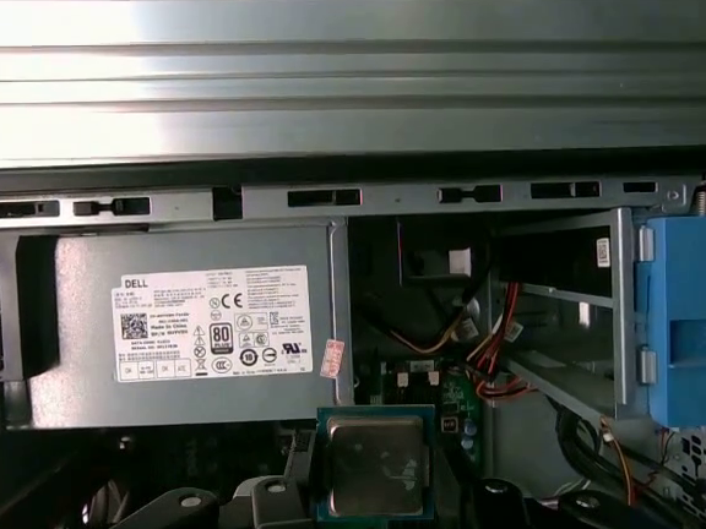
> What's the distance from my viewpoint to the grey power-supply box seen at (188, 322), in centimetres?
Around 18.9cm.
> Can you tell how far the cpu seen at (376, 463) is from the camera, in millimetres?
I'd say 149mm.
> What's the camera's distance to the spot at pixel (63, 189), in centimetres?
The camera is 17.5cm from the spot at pixel (63, 189).
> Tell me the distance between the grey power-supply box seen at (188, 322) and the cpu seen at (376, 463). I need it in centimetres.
I get 9.1cm.
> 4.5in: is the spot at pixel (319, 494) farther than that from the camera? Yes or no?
yes
